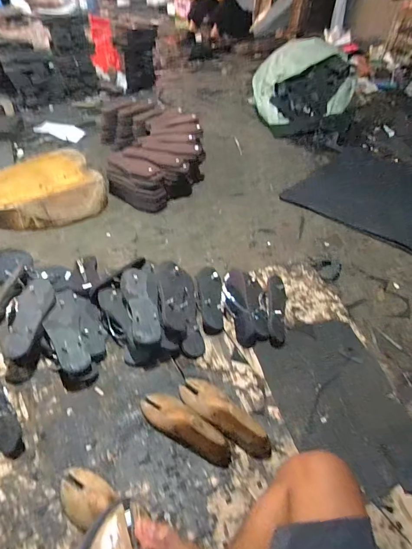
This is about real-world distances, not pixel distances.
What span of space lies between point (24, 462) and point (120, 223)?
33.70 inches

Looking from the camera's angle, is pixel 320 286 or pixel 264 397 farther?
pixel 320 286

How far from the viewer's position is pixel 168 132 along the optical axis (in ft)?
5.281

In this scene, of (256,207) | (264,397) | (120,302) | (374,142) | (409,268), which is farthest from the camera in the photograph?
(374,142)

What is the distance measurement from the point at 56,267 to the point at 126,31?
1.741 metres

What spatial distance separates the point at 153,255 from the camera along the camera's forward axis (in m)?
1.216

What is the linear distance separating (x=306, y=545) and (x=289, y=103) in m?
1.883

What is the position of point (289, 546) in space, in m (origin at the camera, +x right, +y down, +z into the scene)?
(0.120, 0.392, 0.490)

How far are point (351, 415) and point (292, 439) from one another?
0.154 meters

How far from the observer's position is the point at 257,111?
1944 mm

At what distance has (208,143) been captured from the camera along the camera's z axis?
6.171 feet

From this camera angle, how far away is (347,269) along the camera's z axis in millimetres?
1145

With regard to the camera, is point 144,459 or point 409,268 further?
point 409,268

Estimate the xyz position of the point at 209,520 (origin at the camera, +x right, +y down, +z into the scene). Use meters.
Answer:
(0.007, 0.486, 0.671)

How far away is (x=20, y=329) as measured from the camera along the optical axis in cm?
85.5

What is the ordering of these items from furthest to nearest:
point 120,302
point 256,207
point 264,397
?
point 256,207 → point 120,302 → point 264,397

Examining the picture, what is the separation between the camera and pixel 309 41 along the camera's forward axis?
171.7 cm

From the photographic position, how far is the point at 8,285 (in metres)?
1.023

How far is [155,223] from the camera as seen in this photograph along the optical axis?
1.332 m

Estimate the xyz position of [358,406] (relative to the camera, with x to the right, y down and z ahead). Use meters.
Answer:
(0.367, 0.316, 0.815)

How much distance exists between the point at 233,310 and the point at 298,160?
3.188ft

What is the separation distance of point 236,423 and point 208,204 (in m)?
0.928

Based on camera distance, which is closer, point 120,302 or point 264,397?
point 264,397
